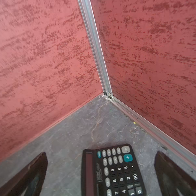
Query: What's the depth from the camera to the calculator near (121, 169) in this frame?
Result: about 279 millimetres
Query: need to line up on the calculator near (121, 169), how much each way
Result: 55 millimetres right; 192 millimetres down
